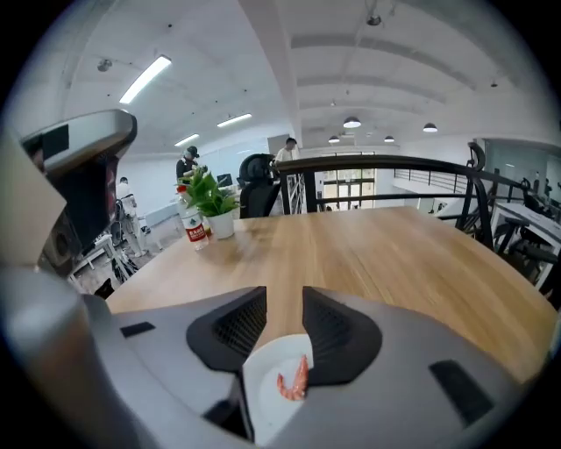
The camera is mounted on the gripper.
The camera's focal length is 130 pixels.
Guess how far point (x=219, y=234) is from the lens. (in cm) Maybe 49.1 cm.
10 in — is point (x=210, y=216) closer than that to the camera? Nope.
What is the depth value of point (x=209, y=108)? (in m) Roughly 3.234 m from the viewpoint.
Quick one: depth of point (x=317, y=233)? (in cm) Roughly 45.0 cm.
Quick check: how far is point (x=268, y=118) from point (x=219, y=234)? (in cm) Looks like 527.3 cm.
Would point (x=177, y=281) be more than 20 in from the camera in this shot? Nope.
